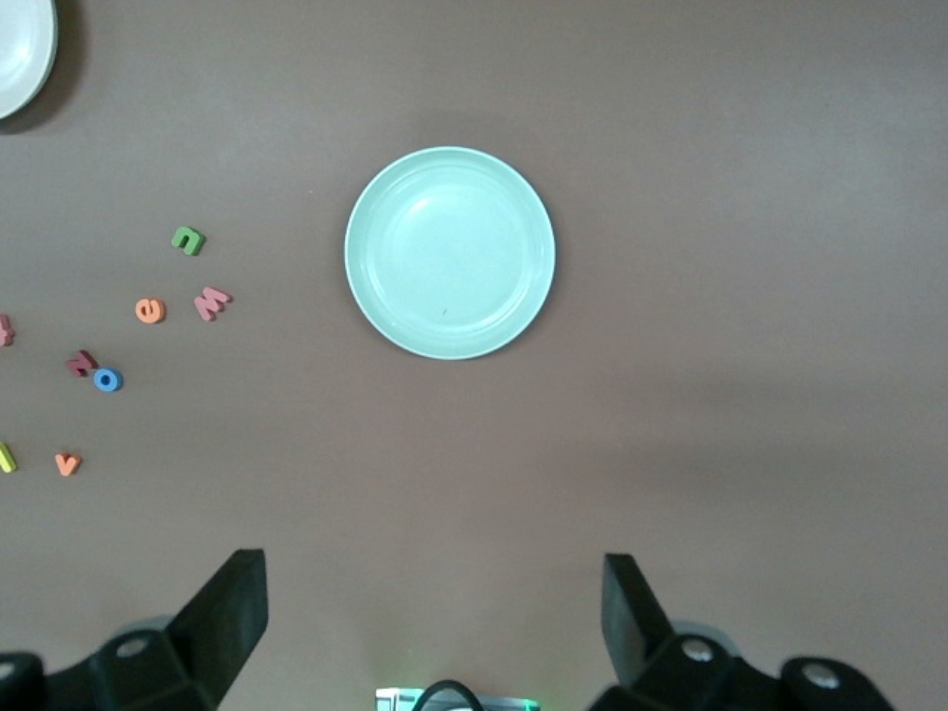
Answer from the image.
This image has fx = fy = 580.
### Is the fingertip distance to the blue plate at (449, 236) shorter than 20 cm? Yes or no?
No

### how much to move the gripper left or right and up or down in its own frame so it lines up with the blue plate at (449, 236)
Left 1.3 cm and up 13.1 cm

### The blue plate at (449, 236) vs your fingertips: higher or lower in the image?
Higher

